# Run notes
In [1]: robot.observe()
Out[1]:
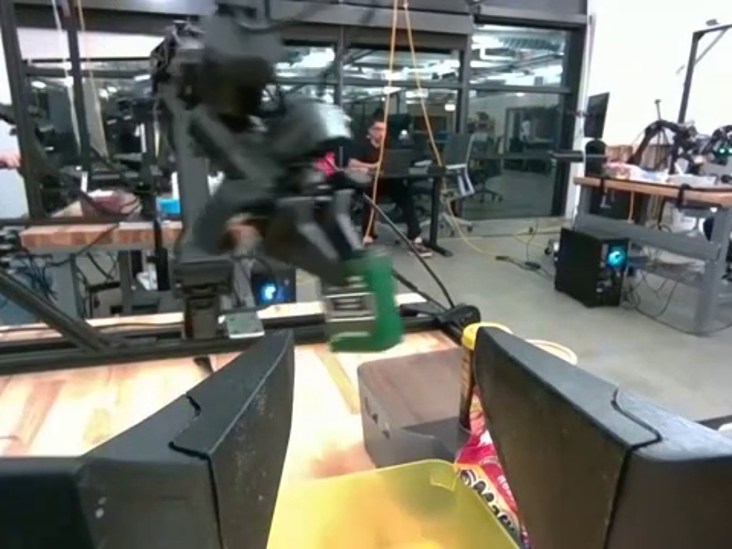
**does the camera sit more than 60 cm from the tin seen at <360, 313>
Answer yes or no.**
no

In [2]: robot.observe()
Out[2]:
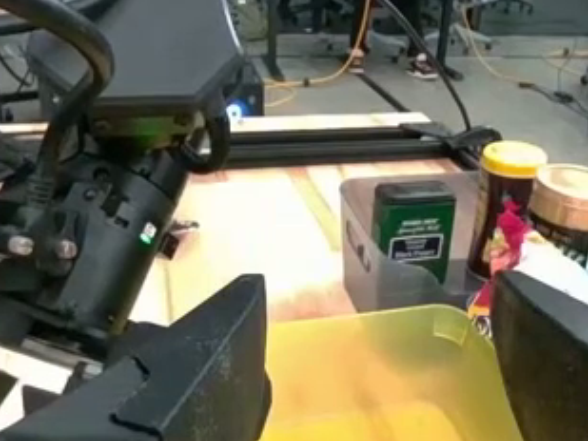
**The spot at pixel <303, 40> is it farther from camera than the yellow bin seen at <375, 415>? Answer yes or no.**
yes

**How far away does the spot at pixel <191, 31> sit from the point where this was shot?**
21 cm

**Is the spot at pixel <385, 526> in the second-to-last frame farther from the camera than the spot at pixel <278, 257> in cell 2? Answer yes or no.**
no

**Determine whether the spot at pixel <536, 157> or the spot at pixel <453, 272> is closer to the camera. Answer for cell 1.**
the spot at pixel <453, 272>

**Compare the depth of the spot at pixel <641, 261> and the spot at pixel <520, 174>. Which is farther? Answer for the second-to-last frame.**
the spot at pixel <520, 174>

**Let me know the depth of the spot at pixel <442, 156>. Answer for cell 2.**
76 cm

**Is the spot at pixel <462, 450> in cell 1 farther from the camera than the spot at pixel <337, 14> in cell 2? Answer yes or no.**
no

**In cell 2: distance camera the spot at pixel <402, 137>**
81 cm

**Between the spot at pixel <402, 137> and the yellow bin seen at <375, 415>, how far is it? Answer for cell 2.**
50 cm

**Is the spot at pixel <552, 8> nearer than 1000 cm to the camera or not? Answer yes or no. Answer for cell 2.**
yes

